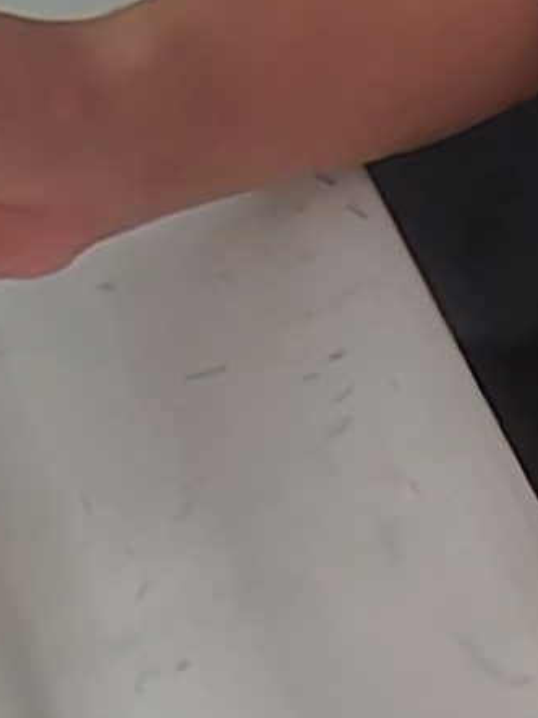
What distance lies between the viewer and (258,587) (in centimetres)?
31.9

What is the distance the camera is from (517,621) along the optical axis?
0.313 metres

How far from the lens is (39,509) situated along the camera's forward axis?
0.333m

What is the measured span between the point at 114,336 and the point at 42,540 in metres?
0.067

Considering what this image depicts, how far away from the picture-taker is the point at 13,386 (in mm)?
352

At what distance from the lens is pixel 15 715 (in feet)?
0.980

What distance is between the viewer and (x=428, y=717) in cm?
30.3

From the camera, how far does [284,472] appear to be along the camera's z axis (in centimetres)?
33.7

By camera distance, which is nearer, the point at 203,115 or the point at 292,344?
the point at 203,115

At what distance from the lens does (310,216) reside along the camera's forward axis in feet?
1.256

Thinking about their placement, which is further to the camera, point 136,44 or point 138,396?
point 138,396

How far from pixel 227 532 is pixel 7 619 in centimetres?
6.3

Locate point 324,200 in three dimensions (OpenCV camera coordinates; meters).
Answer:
(0.017, -0.048, 0.384)

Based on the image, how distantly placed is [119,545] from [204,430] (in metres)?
0.041

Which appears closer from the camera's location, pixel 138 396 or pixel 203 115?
pixel 203 115

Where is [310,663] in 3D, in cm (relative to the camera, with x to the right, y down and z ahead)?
(1.1, 7.9, 30.8)

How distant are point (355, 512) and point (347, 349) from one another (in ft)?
0.170

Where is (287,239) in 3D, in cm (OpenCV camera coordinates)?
(0.6, -3.6, 37.8)

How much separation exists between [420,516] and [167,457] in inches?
2.84

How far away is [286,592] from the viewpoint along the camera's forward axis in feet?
1.043
